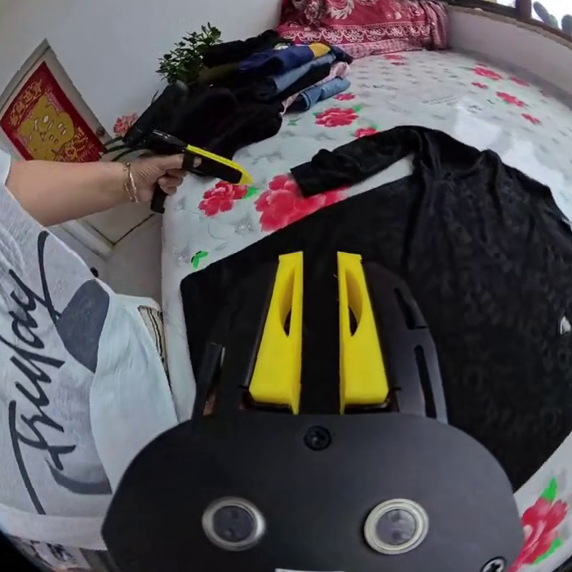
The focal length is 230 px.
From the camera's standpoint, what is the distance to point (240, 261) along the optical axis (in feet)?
1.17

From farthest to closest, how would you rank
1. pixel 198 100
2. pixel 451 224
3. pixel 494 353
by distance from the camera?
pixel 198 100, pixel 451 224, pixel 494 353

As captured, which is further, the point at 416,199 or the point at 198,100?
the point at 198,100

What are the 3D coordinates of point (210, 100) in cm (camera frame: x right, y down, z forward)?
(-21.2, -47.0, 46.2)

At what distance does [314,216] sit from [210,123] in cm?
42.5

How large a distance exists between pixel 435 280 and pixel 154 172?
40.6 cm

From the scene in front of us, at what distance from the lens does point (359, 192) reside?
13.92 inches

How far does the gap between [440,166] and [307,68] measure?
1.572 ft

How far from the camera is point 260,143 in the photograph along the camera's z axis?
1.731 ft

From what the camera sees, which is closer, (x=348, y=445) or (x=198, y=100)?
(x=348, y=445)

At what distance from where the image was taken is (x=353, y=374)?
6.5cm

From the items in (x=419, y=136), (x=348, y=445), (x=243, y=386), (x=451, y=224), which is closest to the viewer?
(x=348, y=445)

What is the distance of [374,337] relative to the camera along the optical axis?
73 millimetres

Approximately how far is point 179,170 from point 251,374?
31.9 cm

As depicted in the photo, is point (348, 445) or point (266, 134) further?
point (266, 134)

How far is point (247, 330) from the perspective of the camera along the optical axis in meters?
0.08

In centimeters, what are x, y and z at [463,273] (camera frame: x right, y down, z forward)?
(22.9, -1.1, 24.2)

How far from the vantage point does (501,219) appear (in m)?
0.25

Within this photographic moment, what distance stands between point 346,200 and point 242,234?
0.18 meters

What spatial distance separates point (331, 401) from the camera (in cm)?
23.3

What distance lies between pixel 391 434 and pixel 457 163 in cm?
47.2

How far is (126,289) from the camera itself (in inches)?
62.68

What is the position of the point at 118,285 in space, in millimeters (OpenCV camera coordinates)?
(-1393, 25, 1654)
